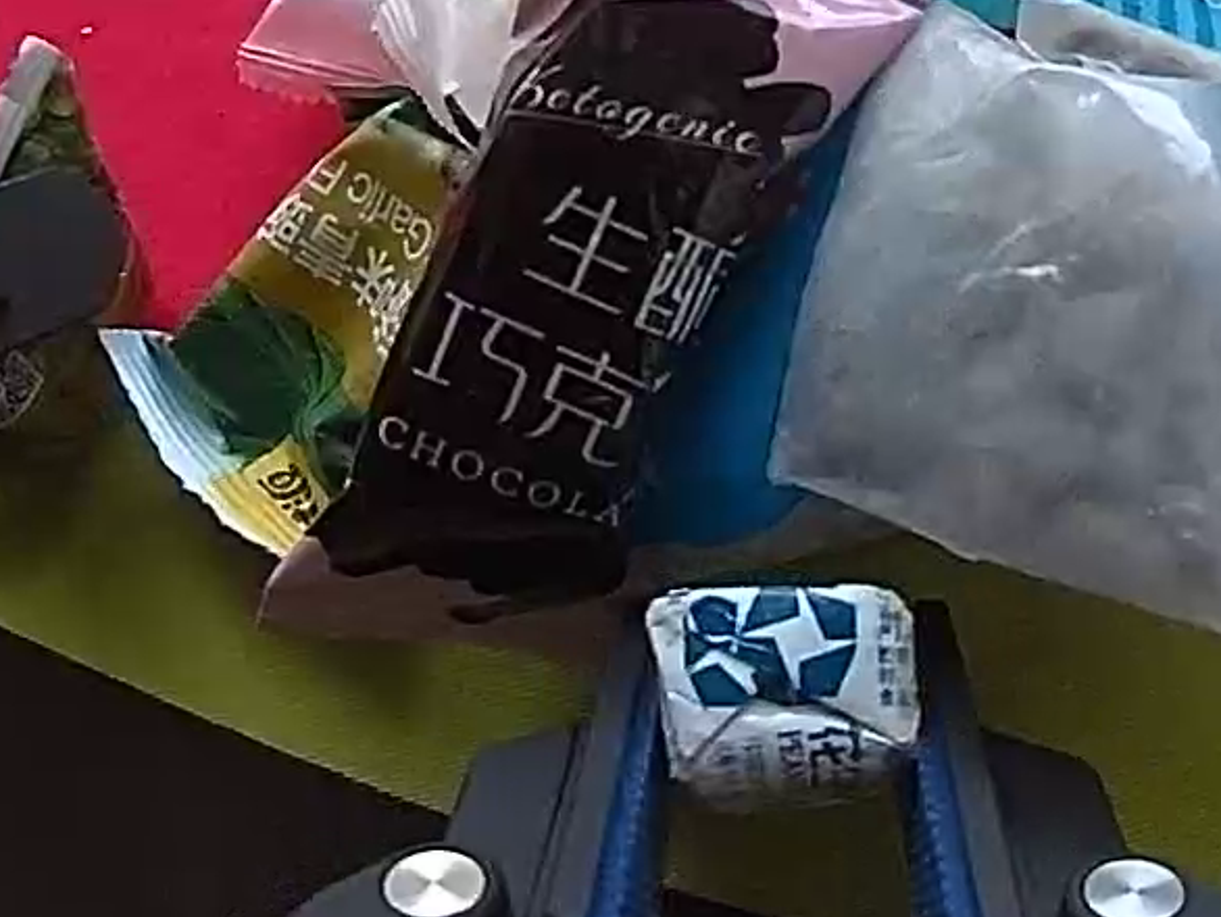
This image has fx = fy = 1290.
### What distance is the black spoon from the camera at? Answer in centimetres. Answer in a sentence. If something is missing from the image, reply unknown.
unknown

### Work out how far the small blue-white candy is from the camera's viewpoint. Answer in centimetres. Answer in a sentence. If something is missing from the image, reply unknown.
I'd estimate 10.1 cm.

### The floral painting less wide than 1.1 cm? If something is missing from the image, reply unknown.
unknown

